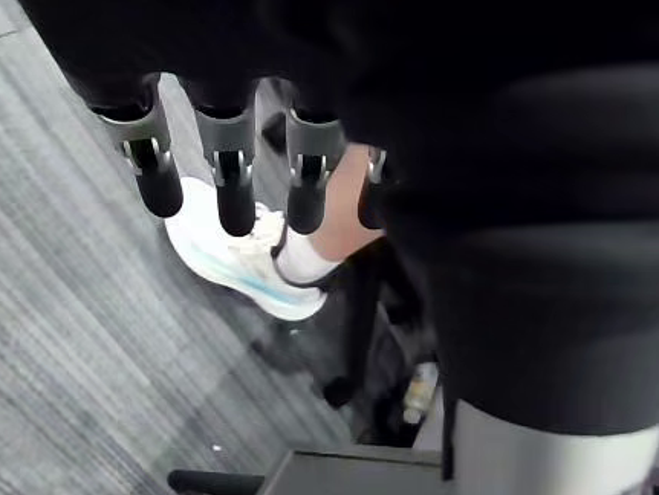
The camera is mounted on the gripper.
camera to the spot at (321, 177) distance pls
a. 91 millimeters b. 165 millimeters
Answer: b
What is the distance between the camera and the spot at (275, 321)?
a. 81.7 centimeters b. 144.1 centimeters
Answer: a
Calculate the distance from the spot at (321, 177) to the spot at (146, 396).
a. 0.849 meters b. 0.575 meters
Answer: b
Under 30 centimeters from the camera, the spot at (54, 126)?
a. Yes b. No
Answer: b
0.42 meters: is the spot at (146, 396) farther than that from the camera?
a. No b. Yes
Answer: b
